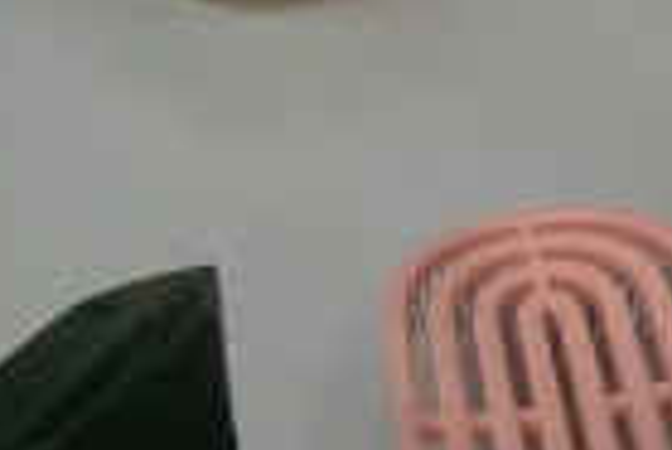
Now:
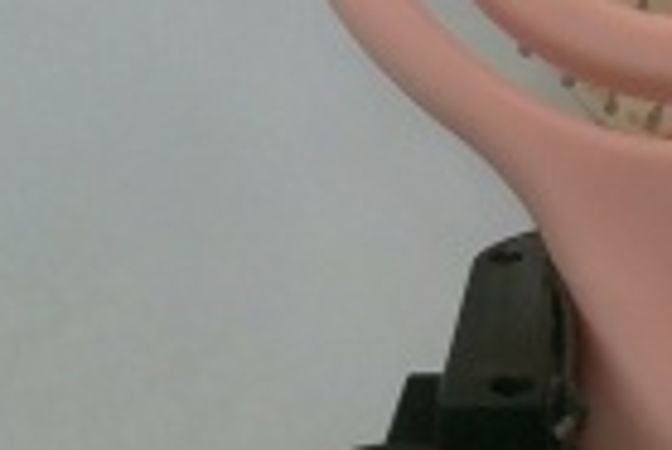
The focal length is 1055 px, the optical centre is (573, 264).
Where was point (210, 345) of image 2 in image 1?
out of view
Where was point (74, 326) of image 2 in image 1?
out of view
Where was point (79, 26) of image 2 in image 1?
out of view
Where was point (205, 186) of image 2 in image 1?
out of view
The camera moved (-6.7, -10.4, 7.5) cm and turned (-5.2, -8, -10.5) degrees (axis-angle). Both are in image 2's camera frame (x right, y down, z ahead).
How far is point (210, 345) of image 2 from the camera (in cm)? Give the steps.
Same point in image 1: out of view, so can't triangulate
Depth by eye ≈ 23.3 cm
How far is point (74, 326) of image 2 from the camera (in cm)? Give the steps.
Same point in image 1: out of view, so can't triangulate
Depth by eye ≈ 23.6 cm
